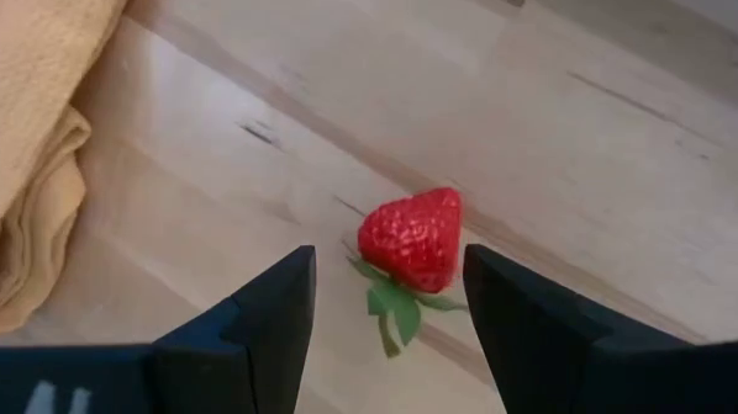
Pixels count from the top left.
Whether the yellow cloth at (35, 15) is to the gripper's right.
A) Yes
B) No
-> B) No
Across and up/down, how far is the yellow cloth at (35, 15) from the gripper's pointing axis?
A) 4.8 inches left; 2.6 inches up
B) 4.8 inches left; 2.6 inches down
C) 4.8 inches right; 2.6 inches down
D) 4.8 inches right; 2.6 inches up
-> A) 4.8 inches left; 2.6 inches up
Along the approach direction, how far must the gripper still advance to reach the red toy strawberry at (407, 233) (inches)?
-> 0.4 inches.
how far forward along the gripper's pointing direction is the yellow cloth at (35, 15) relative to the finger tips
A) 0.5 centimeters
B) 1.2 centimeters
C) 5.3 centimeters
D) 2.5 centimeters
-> C) 5.3 centimeters
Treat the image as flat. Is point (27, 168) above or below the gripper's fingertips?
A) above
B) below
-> A) above
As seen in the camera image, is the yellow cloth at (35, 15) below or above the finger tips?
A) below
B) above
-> B) above
